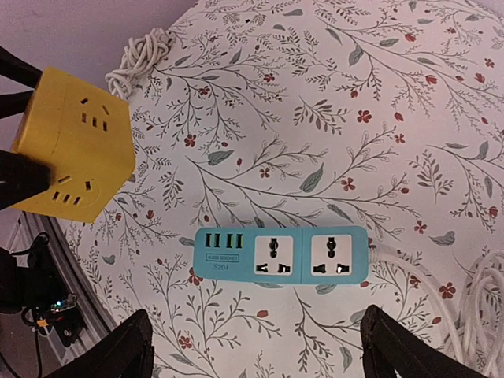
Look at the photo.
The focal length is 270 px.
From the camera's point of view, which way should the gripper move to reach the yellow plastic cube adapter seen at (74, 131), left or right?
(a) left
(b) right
a
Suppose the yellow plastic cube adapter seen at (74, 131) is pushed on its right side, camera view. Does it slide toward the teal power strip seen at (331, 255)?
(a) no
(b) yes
a
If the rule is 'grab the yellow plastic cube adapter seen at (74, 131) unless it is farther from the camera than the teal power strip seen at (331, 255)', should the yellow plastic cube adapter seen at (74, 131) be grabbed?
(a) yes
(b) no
a
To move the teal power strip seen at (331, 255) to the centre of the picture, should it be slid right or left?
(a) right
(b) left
b
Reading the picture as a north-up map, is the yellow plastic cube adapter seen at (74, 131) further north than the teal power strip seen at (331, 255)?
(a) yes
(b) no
a
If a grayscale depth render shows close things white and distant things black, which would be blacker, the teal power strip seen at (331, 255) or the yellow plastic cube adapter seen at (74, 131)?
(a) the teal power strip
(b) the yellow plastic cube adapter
a
